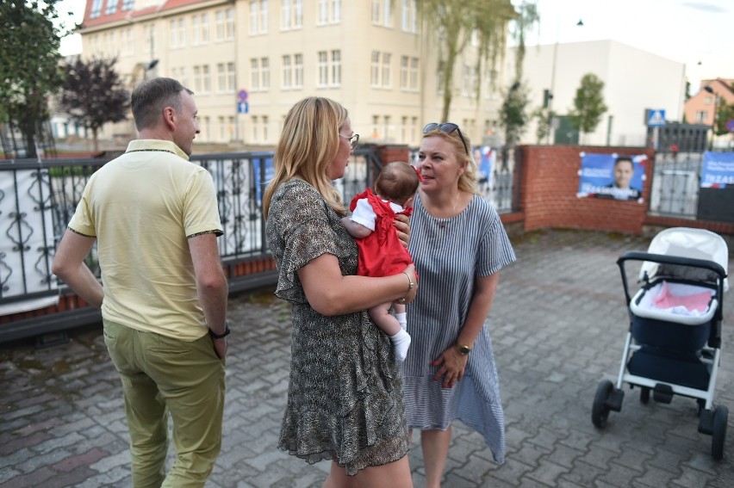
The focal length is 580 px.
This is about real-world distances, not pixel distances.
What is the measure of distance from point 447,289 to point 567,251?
868 cm

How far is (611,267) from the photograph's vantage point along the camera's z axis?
31.4 ft

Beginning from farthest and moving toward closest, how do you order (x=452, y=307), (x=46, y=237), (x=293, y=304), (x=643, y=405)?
(x=46, y=237)
(x=643, y=405)
(x=452, y=307)
(x=293, y=304)

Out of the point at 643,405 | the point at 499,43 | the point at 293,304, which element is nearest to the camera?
the point at 293,304

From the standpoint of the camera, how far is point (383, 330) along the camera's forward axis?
7.02 ft

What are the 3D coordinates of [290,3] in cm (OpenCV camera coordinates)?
(-568, -1798, 4341)

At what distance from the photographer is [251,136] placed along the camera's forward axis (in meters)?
47.7

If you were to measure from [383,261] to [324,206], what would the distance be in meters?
0.29

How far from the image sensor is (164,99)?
2367 millimetres

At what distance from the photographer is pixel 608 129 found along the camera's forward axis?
201 ft

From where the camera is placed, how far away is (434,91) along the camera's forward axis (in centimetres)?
4569

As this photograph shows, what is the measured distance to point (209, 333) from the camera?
2.49 m

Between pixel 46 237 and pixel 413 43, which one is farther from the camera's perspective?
pixel 413 43

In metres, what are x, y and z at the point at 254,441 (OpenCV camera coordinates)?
(-0.76, 1.35, 3.96)

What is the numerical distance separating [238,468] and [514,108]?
1682 inches

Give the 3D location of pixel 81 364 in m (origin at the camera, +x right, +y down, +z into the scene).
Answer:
(-2.56, 1.08, 5.23)

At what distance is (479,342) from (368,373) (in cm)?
125

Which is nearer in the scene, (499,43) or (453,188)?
(453,188)

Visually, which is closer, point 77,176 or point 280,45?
point 77,176

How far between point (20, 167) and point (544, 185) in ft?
34.8

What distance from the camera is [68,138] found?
148 ft

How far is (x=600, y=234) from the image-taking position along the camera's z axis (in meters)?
12.7

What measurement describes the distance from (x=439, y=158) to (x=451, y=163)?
66 millimetres
